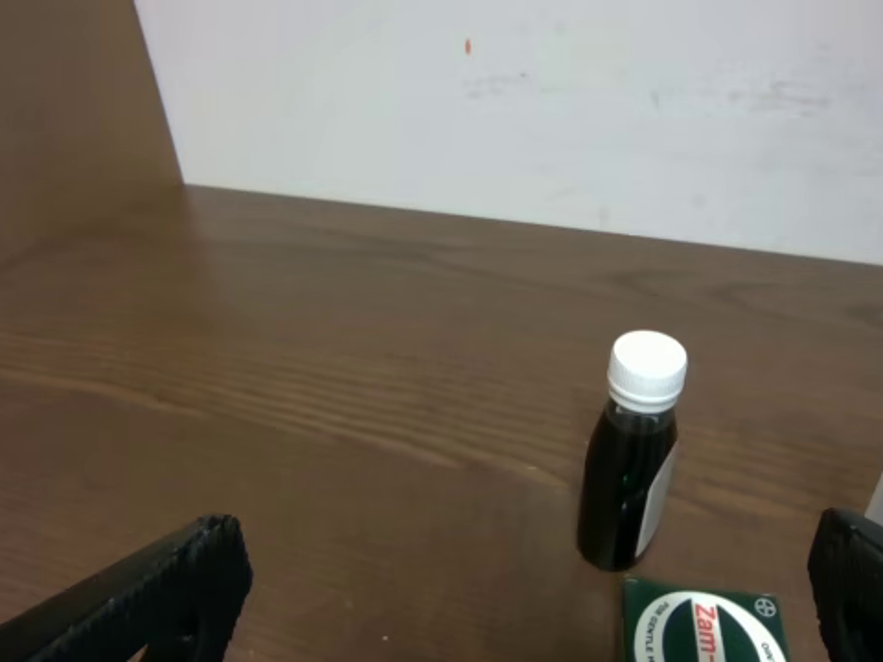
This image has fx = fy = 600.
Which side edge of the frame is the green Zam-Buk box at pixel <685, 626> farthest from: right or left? left
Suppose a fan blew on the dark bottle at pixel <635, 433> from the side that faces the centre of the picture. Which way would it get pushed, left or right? right
